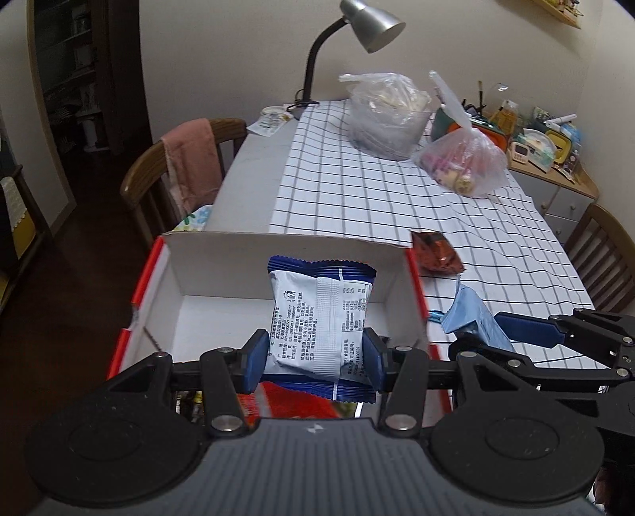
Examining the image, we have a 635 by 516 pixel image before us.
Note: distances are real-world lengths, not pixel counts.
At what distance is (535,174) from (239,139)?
3.213 feet

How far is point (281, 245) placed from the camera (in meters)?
0.318

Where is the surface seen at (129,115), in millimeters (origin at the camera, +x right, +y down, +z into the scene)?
(-1642, -1324, 2028)

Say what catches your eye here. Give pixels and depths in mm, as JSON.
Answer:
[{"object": "box", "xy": [175, 285], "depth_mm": 339}, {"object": "red foil packet", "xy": [434, 252], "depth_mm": 396}, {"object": "red wrapper", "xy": [294, 401], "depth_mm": 251}]

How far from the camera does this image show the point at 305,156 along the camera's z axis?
64.6 cm

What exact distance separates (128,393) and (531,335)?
216mm

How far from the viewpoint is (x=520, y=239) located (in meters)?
0.539

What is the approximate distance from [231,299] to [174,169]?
0.492 meters

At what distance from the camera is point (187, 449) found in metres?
0.048

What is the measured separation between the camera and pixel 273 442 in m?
0.054

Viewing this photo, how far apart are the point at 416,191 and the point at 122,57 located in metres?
2.638

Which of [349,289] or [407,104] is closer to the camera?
[349,289]

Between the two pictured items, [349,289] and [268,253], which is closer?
[349,289]

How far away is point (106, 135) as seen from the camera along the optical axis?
210.2 cm

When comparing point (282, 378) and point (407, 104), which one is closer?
point (282, 378)

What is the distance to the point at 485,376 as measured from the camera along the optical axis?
0.254 feet

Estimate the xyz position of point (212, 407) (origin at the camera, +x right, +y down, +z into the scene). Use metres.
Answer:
(-0.025, 0.035, 0.064)

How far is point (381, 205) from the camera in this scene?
55.2 centimetres
